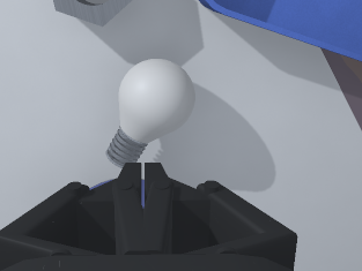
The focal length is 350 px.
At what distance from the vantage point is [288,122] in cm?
20.0

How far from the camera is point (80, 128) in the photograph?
189mm

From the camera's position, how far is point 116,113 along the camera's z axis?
0.614ft

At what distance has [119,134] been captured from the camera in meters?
0.168

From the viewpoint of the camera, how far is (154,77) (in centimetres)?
14.9

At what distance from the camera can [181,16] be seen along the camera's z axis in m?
0.170

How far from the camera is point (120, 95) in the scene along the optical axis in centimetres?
15.7

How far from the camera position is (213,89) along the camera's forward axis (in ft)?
0.616

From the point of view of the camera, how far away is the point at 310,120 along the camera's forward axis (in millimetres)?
201
